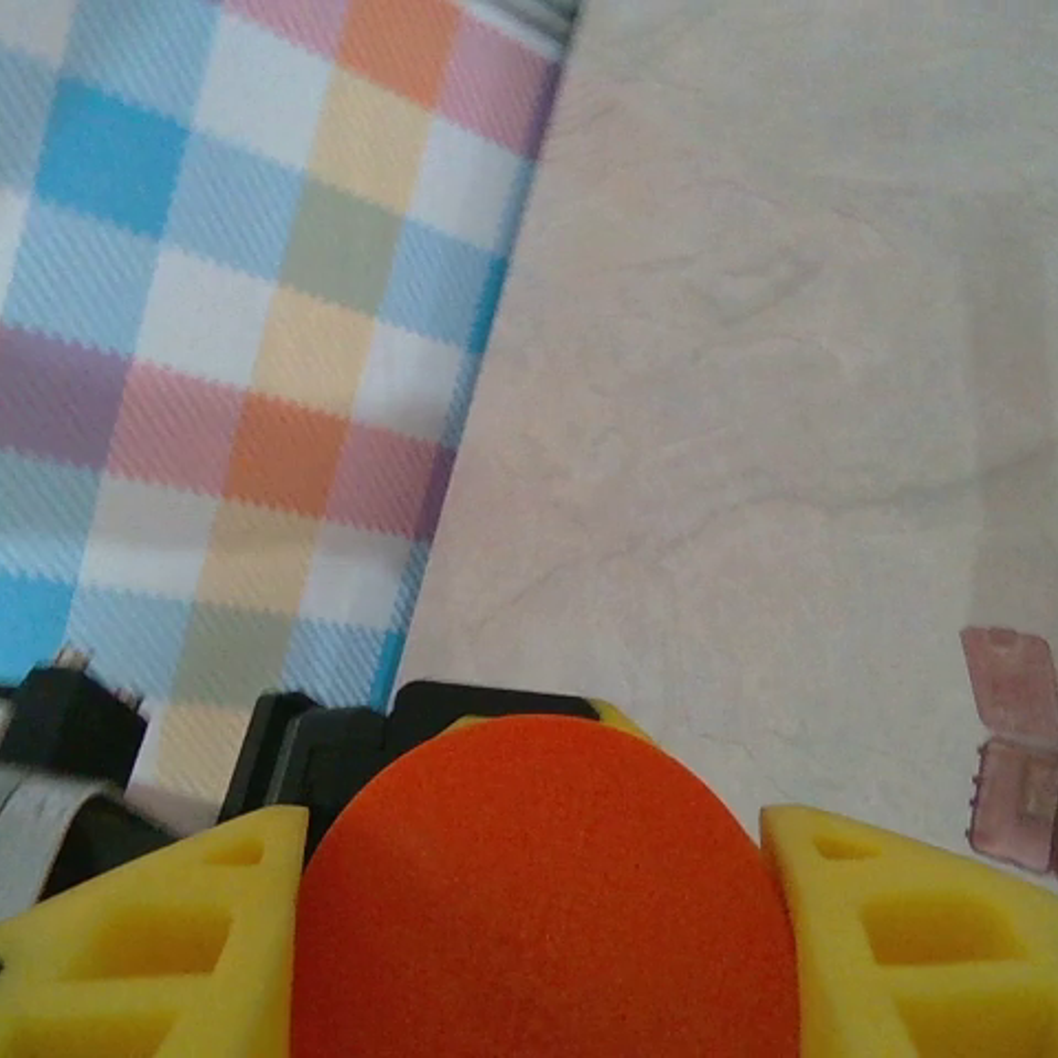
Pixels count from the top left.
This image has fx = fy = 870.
How broad is the lid near (x=1008, y=662)?
(a) 2.6 centimetres
(b) 5.6 centimetres
Answer: (a) 2.6 centimetres
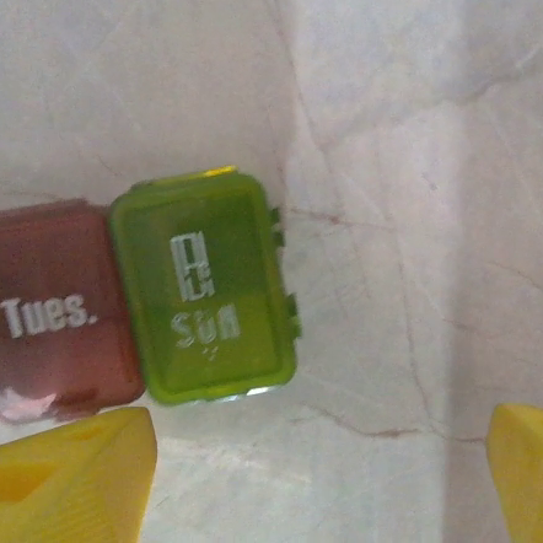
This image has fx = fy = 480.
How broad is the green end box near (x=198, y=238)?
(a) 0.6 centimetres
(b) 2.8 centimetres
(c) 1.7 centimetres
(d) 1.0 centimetres
Answer: (b) 2.8 centimetres
